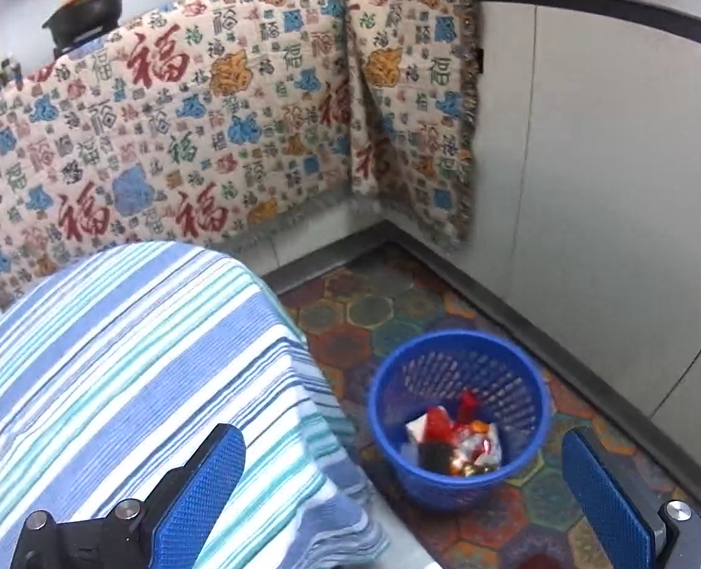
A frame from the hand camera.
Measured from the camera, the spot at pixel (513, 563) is 47.1 cm away.
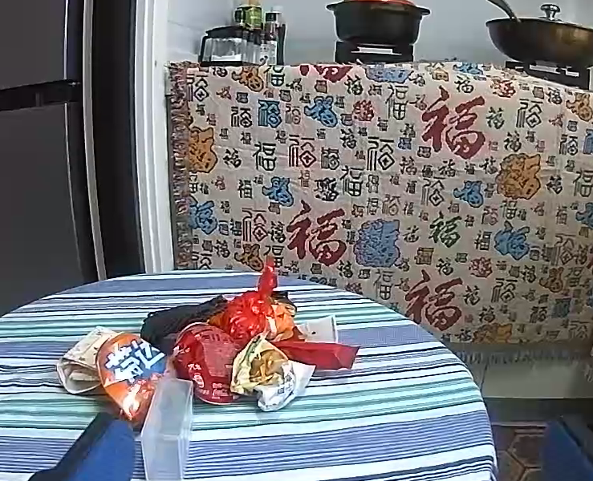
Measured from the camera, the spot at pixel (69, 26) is 84.2 cm away.
